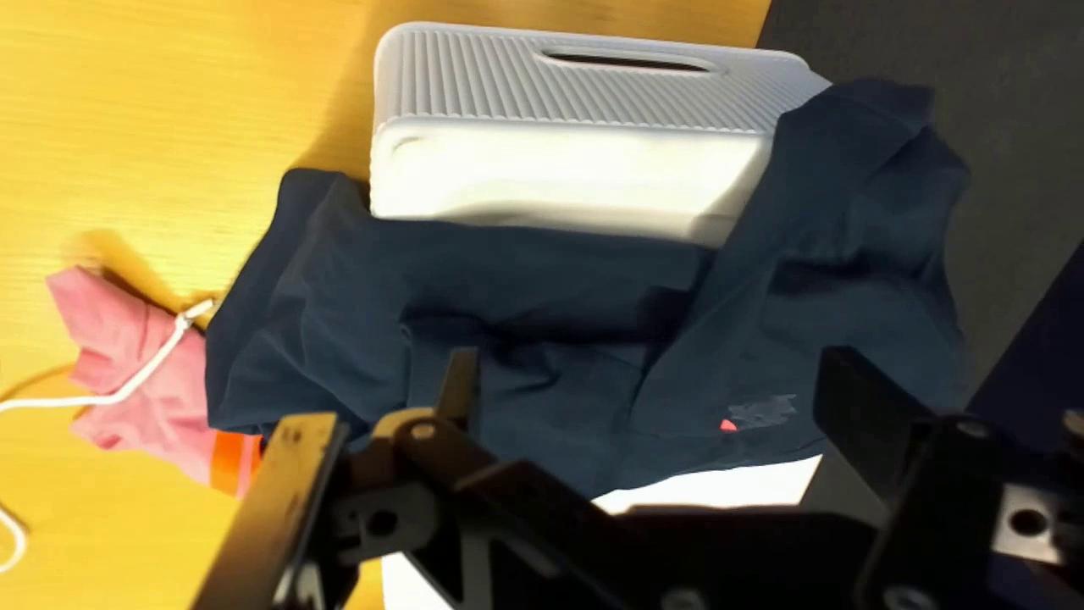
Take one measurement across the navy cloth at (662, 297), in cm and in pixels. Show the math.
True span: about 43.7 cm
Endpoints: (207, 370), (940, 254)
Apparent span = sqrt((940 - 207)^2 + (370 - 254)^2) = 742 px
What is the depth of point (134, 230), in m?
0.414
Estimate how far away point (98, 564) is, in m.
0.580
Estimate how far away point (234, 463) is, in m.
0.455
